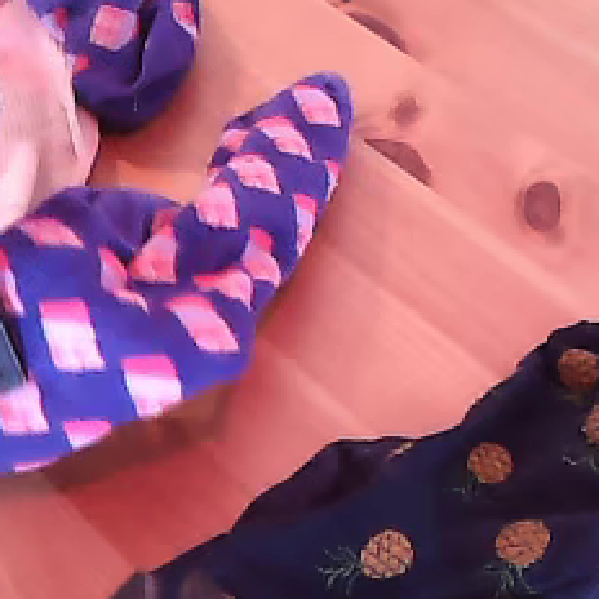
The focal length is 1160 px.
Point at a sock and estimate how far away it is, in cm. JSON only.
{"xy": [135, 293], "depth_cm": 35.2}
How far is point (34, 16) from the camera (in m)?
0.465
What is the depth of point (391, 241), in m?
0.440
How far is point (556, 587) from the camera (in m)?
0.326
